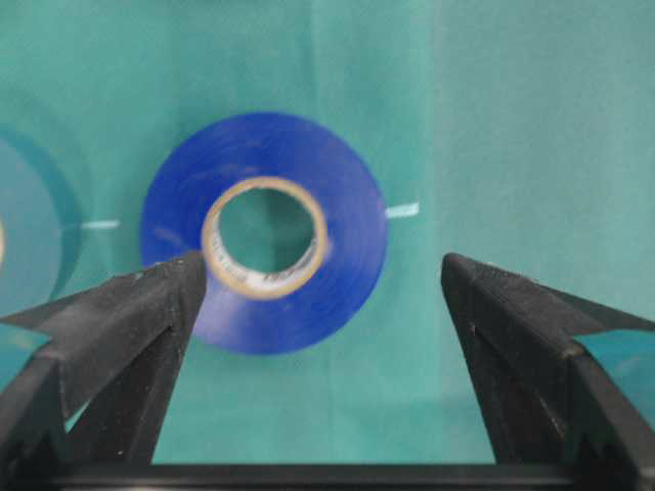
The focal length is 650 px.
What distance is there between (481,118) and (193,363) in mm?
131

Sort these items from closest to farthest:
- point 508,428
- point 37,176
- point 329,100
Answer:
point 508,428, point 37,176, point 329,100

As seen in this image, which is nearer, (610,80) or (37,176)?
(37,176)

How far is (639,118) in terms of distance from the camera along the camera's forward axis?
228 mm

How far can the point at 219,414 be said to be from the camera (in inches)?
9.19

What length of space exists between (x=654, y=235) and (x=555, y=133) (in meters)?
0.06

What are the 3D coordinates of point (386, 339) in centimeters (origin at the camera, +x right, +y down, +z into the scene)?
(2.5, 3.5, 23.2)

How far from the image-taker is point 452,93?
220 millimetres

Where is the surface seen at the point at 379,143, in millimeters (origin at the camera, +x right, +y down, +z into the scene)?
(21, -33, 219)

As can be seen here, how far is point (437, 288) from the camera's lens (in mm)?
231

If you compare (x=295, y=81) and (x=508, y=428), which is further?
(x=295, y=81)

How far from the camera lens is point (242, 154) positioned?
0.19 m

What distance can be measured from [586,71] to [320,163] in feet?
0.33

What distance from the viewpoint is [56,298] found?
210 mm

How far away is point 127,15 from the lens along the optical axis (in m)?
0.20

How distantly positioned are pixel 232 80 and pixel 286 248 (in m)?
0.06

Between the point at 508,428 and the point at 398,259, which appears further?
the point at 398,259

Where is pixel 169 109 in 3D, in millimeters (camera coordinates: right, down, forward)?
(-48, -43, 211)

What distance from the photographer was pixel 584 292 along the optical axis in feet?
0.78

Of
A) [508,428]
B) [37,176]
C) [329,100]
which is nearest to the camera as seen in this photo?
[508,428]

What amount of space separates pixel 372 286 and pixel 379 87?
0.07 m

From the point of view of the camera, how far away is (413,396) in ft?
0.78

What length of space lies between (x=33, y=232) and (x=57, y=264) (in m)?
0.01
